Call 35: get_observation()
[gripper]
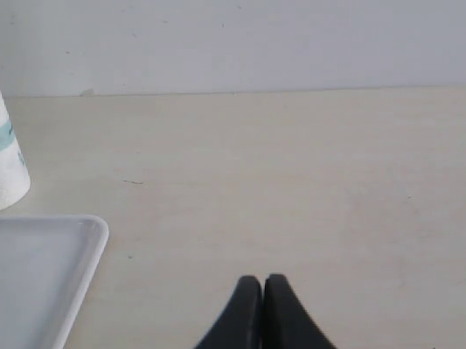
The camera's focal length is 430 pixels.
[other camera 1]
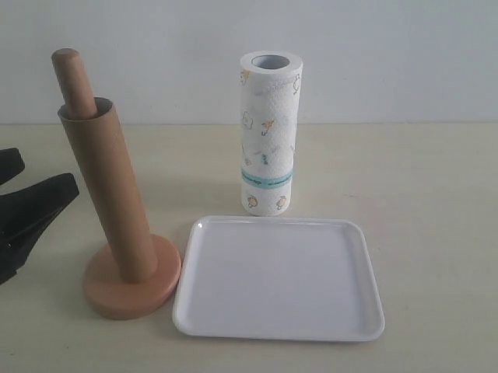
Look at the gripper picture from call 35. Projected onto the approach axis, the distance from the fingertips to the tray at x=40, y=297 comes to 17.9 cm.
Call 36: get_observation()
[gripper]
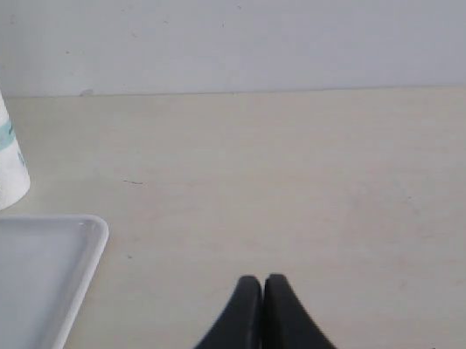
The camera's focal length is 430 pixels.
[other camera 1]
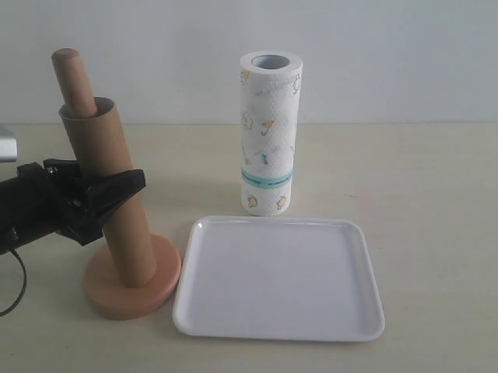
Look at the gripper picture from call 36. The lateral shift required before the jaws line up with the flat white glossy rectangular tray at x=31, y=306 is 17.0 cm to the left.
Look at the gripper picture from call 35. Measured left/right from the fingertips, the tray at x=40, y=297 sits 16.7 cm to the left.
